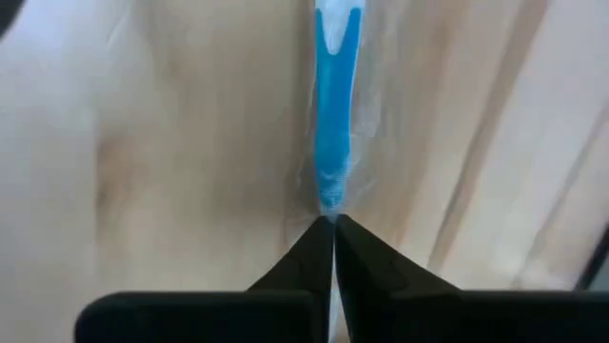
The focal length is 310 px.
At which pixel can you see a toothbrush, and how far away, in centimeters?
(332, 133), 10.3 centimeters

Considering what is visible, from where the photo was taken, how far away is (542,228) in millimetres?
173

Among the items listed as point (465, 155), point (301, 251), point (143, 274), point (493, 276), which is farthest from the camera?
point (493, 276)

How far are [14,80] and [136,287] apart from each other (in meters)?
0.066

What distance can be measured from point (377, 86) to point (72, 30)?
0.087m

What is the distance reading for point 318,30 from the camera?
9.2 cm

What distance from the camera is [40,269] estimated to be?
0.286ft

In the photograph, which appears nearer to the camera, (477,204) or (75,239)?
(75,239)

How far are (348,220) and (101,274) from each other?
79 mm

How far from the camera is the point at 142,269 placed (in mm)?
98

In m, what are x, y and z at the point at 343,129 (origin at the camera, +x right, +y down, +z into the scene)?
(0.013, -0.015, 0.104)

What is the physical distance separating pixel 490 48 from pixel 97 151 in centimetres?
13.9

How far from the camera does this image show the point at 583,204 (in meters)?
0.179

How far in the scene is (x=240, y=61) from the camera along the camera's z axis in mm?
88

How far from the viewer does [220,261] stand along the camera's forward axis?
0.351 feet

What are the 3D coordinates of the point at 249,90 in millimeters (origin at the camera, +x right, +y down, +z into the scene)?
(-17, -25, 91)

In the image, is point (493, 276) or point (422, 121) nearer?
point (422, 121)

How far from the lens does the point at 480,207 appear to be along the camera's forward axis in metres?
0.147
